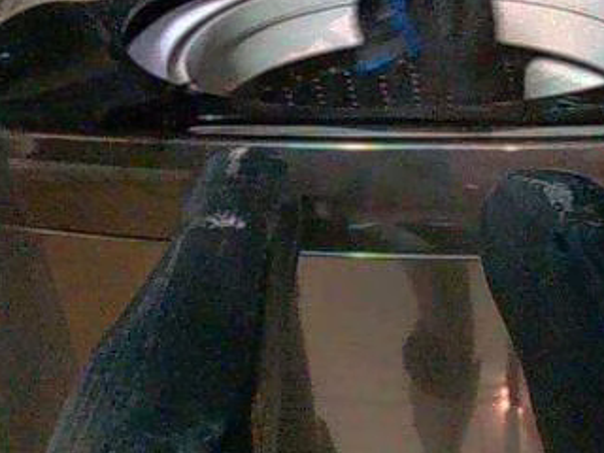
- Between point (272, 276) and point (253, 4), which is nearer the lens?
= point (272, 276)
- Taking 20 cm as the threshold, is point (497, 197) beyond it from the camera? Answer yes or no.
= no
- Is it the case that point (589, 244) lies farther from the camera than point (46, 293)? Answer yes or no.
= no
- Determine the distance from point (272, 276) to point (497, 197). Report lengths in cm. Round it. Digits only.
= 4
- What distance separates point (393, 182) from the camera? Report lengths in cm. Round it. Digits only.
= 33
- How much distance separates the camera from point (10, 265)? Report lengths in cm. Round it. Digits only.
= 41
